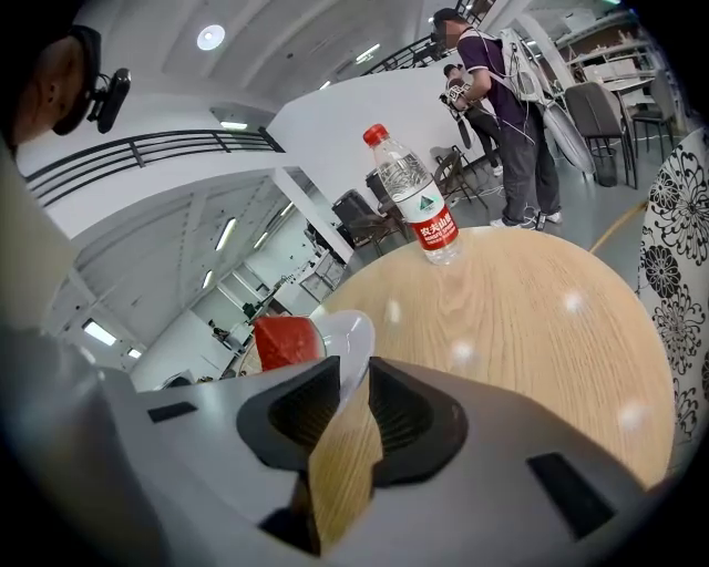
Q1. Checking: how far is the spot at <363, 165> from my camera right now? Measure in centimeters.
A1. Roughly 279.3 centimeters from the viewpoint.

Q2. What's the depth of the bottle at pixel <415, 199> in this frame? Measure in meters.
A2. Close to 0.190 meters.

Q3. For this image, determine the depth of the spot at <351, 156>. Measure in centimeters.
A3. Close to 275.8 centimeters.

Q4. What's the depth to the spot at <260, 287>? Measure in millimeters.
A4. It's 5050 millimeters away.

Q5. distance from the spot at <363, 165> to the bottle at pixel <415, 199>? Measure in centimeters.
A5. roughly 328.6 centimeters

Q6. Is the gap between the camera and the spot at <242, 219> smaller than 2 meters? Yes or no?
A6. No.

